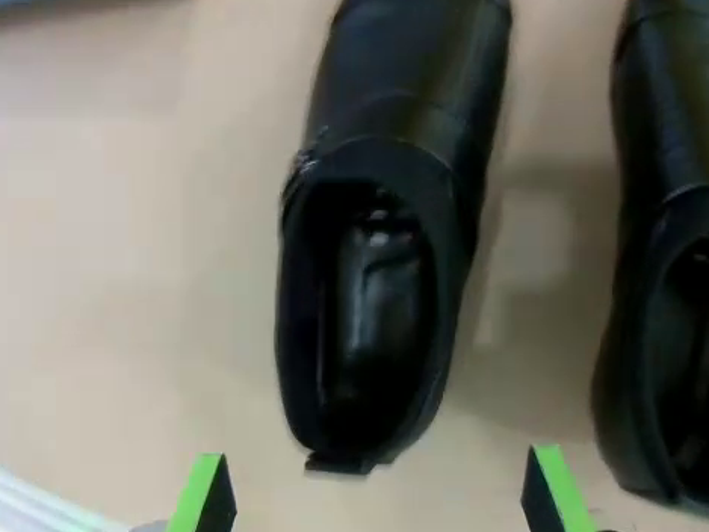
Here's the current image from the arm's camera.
From this vantage point, how far off is the spot at pixel (100, 9)? Tell me briefly. -> Close to 30.8 cm.
How far back from the lens is the spot at pixel (218, 165)? Tell me briefly. -> Roughly 29.6 cm.
Work out how far the spot at pixel (135, 159) is from the camera's viewpoint. Answer in a sentence. -> The spot at pixel (135, 159) sits about 30.8 cm away.
i need the depth for the spot at pixel (157, 74)
Tell me briefly. -> 30.1 cm, roughly.
In this picture, how far from the camera is the spot at pixel (492, 487)? Answer in a sentence. -> It's roughly 27.4 cm from the lens.
Estimate the camera's range to the spot at pixel (436, 17). Tell me briefly. -> Around 21.7 cm.
